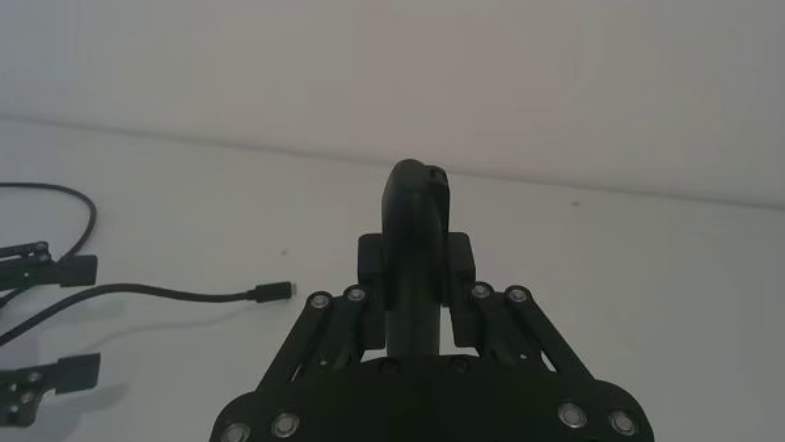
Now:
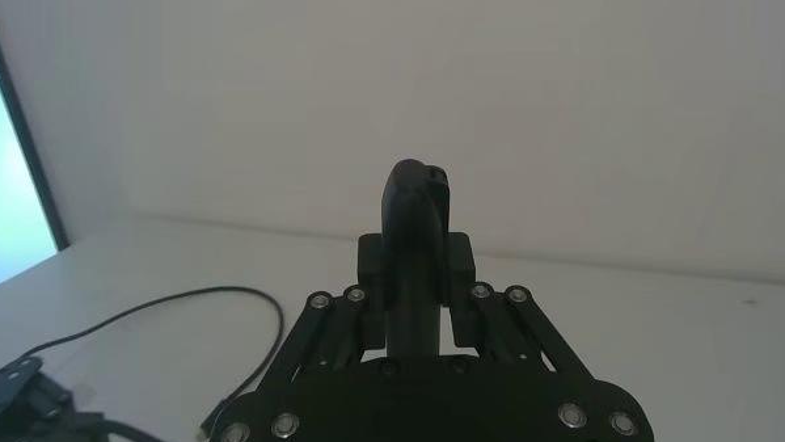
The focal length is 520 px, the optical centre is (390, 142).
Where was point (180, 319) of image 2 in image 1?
out of view
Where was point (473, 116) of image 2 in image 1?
[334, 8]
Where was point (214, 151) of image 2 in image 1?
[33, 31]
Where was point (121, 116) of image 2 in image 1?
out of view
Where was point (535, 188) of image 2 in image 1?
[391, 91]
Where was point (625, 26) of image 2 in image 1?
out of view
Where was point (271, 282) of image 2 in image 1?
[97, 178]
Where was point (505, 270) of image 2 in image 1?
[355, 173]
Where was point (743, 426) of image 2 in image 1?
[553, 302]
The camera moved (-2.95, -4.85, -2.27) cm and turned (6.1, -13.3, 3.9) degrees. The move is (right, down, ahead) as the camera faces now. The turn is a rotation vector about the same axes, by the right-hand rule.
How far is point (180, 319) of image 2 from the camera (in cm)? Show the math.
Match in image 1: out of view, so can't triangulate
Estimated depth ≈ 54.0 cm
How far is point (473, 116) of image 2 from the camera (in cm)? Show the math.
Match in image 1: (334, 8)
Lens distortion: small
Without the rotation = (334, 8) rotated by (-6.1, 13.3, -3.9) degrees = (448, 66)
Parallax in y = 66 − 116 = -50 px
Pixels from centre = 66 − 142 = -76 px
Depth = (focal length × move down − pixels from centre × move ahead) / parallax = (520 × (-4.85) − (-76) × (-2.27)) / (-50) = (-2522 − 172.52) / (-50) = -2694.52 / (-50) = 53.9 cm
